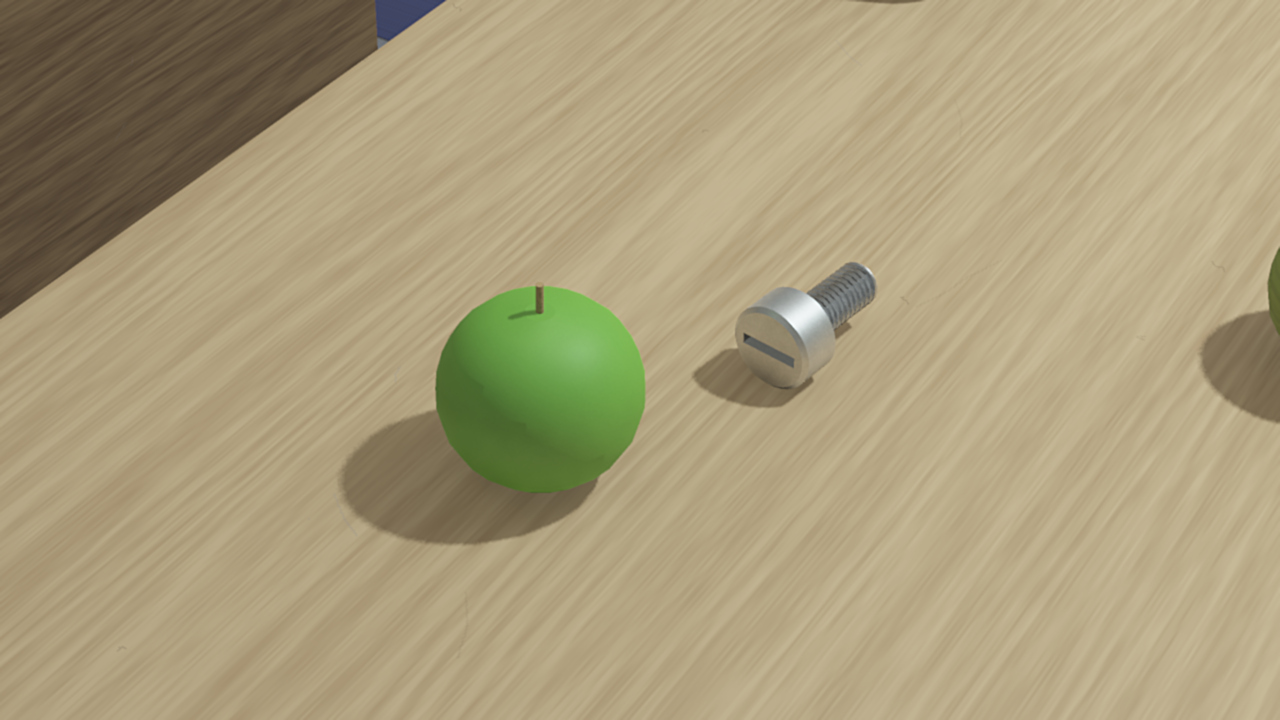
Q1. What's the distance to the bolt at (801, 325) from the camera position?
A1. ~30.4 inches.

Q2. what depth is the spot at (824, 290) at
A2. ~31.4 inches.

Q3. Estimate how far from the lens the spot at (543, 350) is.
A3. ~28.0 inches.

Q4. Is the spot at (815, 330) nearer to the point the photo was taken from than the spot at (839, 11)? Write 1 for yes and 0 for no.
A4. 1

